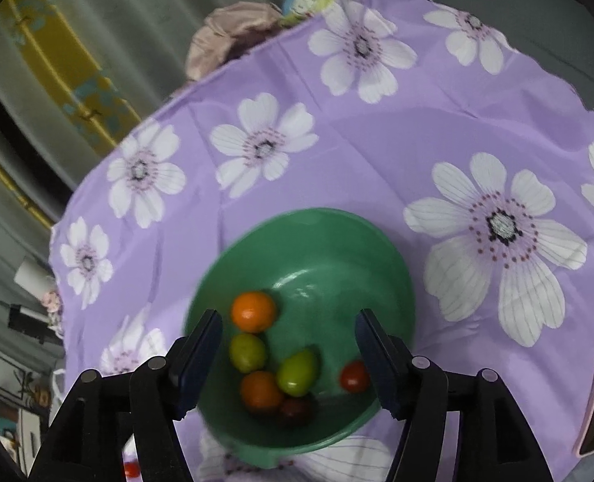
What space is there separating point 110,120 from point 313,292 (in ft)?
3.34

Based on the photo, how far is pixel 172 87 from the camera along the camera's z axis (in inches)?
30.06

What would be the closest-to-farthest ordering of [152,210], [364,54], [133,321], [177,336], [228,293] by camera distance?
[228,293] < [177,336] < [133,321] < [364,54] < [152,210]

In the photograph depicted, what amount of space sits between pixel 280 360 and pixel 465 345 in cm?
17.6

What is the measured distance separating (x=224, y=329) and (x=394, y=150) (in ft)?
1.14

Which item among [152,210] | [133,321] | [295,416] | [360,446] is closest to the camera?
[360,446]

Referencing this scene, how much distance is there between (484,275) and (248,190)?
0.39m

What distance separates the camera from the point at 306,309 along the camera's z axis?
0.26m

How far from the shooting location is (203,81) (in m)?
0.43

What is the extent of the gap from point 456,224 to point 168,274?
44.3 cm

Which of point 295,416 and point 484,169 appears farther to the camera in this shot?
point 484,169

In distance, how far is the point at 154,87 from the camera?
72.9 cm

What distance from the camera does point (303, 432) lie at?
0.534 ft

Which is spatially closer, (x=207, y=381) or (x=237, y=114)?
(x=207, y=381)

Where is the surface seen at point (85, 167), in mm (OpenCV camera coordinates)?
(-887, -321, 757)

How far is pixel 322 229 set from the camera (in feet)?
0.78

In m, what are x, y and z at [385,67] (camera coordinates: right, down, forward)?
(0.189, -0.371, 0.422)

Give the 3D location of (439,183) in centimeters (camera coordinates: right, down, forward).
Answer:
(18.7, -7.6, 28.8)

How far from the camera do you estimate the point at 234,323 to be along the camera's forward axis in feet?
0.83

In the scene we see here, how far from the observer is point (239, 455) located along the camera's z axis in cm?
12.6

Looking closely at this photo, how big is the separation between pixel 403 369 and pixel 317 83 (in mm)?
555

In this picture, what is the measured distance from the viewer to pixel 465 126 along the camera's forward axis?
0.34 meters

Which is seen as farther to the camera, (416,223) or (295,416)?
(416,223)
